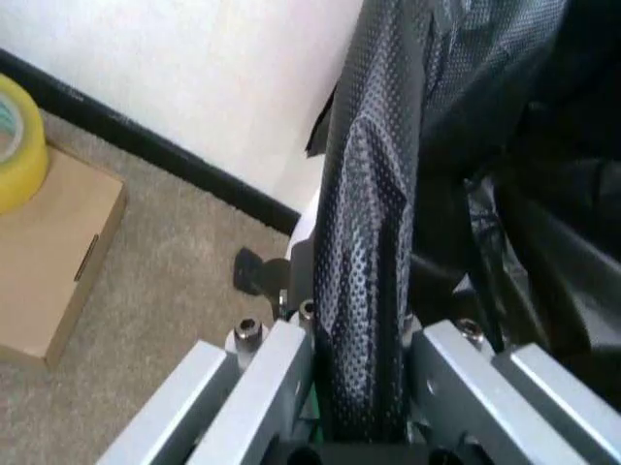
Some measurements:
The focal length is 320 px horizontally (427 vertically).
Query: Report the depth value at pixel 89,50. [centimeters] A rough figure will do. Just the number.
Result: 39
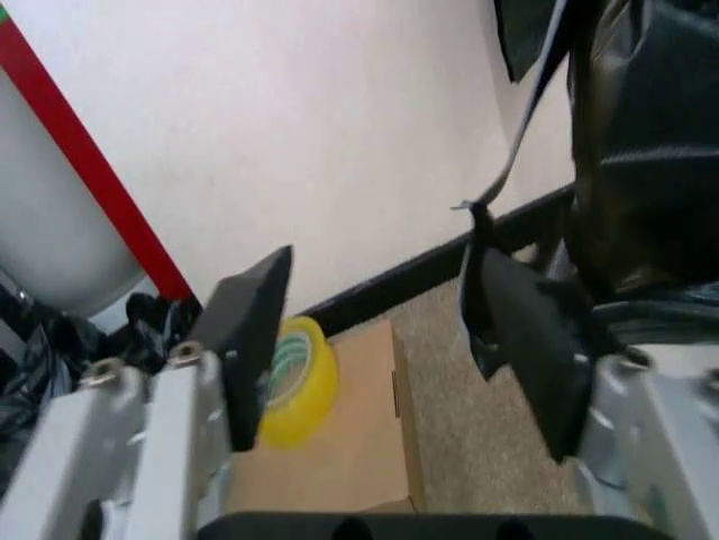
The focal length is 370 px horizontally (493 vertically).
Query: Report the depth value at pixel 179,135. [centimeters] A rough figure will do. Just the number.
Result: 45
